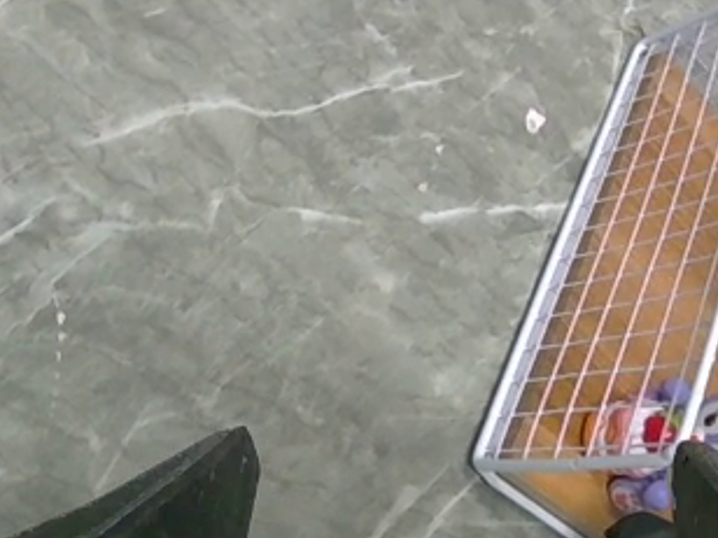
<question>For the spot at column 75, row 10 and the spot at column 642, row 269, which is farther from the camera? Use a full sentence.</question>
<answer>As for the spot at column 75, row 10 and the spot at column 642, row 269, the farther away is the spot at column 642, row 269.</answer>
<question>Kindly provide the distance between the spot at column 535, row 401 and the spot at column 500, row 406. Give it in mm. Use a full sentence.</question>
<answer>In the real scene, the spot at column 535, row 401 and the spot at column 500, row 406 are separated by 12 mm, point to point.</answer>
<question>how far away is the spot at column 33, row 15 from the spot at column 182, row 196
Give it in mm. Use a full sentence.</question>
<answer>From the spot at column 182, row 196 to the spot at column 33, row 15 it is 55 mm.</answer>
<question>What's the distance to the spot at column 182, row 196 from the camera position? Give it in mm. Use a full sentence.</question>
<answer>The camera is separated from the spot at column 182, row 196 by 253 mm.</answer>
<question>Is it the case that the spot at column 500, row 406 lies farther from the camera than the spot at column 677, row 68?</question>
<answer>nope</answer>
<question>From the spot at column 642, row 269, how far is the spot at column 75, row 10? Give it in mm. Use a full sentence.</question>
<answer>The segment joining the spot at column 642, row 269 and the spot at column 75, row 10 has a length of 205 mm.</answer>
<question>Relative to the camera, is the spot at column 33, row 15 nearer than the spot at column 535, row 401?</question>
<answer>yep</answer>
